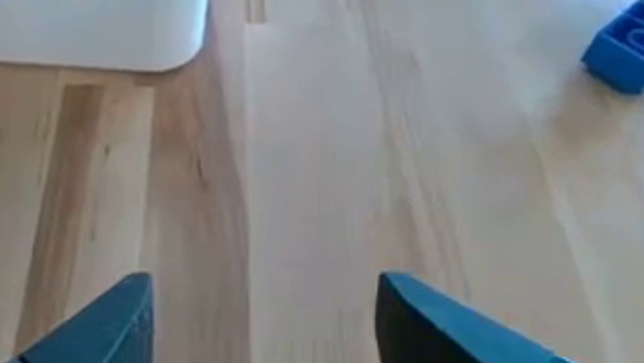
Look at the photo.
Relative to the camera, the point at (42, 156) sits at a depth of 28.5 centimeters.
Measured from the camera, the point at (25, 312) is 24.1 centimeters away.
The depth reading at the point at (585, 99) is 36.0 centimeters.
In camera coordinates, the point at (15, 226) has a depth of 26.2 centimeters.
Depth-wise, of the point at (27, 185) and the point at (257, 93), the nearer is the point at (27, 185).
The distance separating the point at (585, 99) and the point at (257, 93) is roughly 16.5 centimeters.
